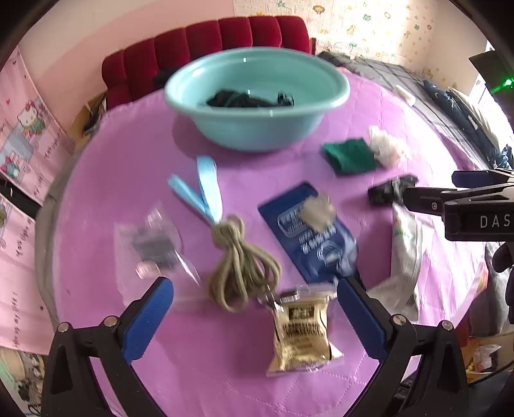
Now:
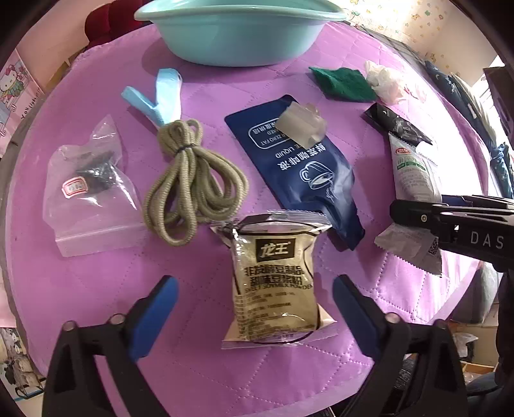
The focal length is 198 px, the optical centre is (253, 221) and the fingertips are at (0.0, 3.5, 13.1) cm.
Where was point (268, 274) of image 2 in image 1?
[297, 328]
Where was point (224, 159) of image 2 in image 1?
[264, 252]
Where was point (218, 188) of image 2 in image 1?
[261, 272]
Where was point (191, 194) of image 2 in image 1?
[243, 278]
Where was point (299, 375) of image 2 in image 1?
[319, 393]
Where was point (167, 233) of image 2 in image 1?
[227, 304]
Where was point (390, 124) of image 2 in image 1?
[389, 196]
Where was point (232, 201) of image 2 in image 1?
[271, 283]
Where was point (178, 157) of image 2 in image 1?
[231, 251]
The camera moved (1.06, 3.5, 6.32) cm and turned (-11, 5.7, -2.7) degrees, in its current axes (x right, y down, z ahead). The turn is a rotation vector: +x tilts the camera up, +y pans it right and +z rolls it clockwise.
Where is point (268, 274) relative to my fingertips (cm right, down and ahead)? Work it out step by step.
Match in image 1: (297, 328)
Lens distortion: too large to triangulate
Estimated depth ≈ 11.3 cm
Right of the camera = (x - centre x) × depth / focal length = (268 - 253) × 11.3 / 198 = 0.9 cm
Down from the camera = (y - centre y) × depth / focal length = (274 - 221) × 11.3 / 198 = 3.0 cm
From the fingertips = (right, down, depth) - fingertips = (0.9, 3.0, 11.3) - (0.0, 3.5, 13.1) = (0.9, -0.5, -1.8) cm
Between the fingers? yes
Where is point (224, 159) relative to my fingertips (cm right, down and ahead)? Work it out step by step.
Match in image 1: (264, 252)
Lens distortion: small
With the camera's turn undone = (264, 252) rotated by (11, -5.7, 2.7) degrees = (244, 214)
Disparity in y = 214 - 159 = 55 px
Pixels from centre = 214 - 221 = -7 px
Depth = (focal length × move down - pixels from centre × move ahead) / disparity = (198 × 3.5 - (-7) × 6.32) / 55 = (693 - (-44.24)) / 55 = 737.24 / 55 = 13.4 cm
Right of the camera ≈ -2.1 cm
Down from the camera ≈ -4.4 cm
From the fingertips = (right, down, depth) - fingertips = (-2.1, -4.4, 13.4) - (0.0, 3.5, 13.1) = (-2.1, -7.9, 0.3) cm
Between the fingers? no
